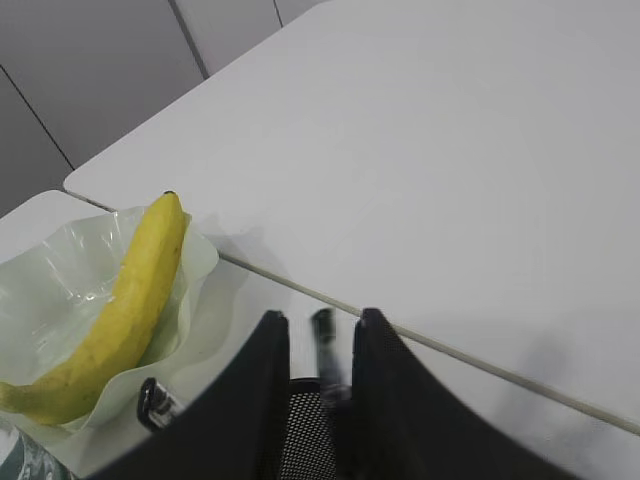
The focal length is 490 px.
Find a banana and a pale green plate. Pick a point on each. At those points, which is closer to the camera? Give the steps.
Banana: at (131, 301), depth ≈ 36.7 cm
Pale green plate: at (50, 281), depth ≈ 43.1 cm
Comparison: 36.7 < 43.1
Closer to the camera: banana
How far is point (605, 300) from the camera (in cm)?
31.2
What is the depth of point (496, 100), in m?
0.529
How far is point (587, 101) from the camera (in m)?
0.483
